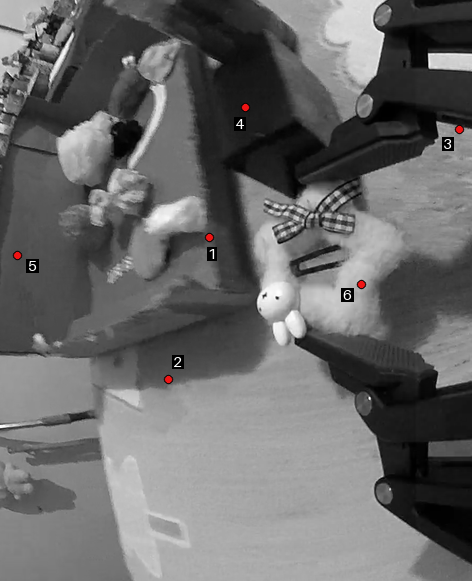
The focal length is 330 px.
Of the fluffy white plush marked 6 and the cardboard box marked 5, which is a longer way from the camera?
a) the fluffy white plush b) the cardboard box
b
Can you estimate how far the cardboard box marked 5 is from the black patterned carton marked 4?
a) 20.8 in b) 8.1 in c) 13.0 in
c
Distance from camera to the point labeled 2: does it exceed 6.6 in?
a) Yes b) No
a
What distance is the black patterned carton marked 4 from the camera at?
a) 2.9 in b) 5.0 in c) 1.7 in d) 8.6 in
b
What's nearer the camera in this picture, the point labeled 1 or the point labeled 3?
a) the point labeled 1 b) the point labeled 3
b
